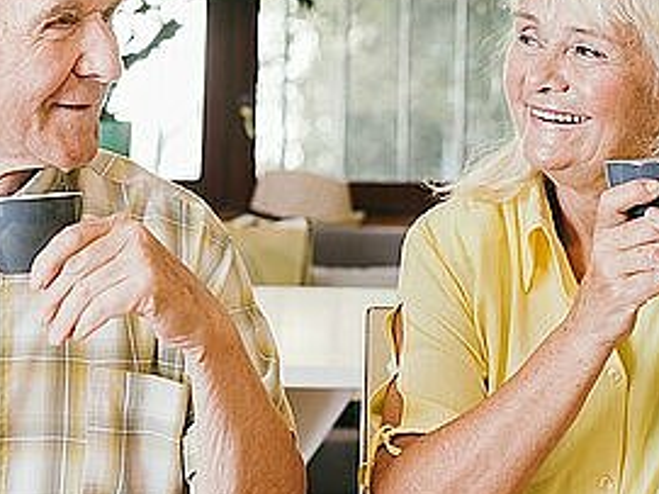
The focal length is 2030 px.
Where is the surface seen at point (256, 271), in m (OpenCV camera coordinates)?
(-0.17, 0.06, 4.85)

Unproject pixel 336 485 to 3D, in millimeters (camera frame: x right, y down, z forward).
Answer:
(15, 508, 4323)

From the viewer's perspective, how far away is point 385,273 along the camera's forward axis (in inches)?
198

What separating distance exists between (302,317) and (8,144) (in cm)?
178

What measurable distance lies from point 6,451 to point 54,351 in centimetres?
11

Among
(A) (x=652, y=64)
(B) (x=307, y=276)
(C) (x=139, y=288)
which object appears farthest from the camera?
(B) (x=307, y=276)

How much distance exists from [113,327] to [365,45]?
3802 millimetres

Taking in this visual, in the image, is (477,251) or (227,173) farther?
(227,173)

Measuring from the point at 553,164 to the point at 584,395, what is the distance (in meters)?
0.28

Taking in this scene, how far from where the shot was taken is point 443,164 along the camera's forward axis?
19.0 ft

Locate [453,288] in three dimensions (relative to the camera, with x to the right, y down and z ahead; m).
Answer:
(0.12, 0.04, 2.03)

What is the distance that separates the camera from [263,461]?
185 cm

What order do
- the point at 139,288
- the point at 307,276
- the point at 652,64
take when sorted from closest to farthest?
the point at 139,288 → the point at 652,64 → the point at 307,276

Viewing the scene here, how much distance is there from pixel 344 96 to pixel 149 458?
12.4 feet

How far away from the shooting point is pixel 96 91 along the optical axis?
1920mm

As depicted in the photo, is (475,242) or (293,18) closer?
(475,242)

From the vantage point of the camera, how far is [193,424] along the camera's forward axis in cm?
196

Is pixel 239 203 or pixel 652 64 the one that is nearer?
pixel 652 64

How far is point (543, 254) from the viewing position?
2.05m

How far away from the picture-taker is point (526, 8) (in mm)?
2052

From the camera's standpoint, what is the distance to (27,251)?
5.27 feet

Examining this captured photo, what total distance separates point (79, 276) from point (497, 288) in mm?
516

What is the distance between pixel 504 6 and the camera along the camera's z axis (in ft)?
7.12
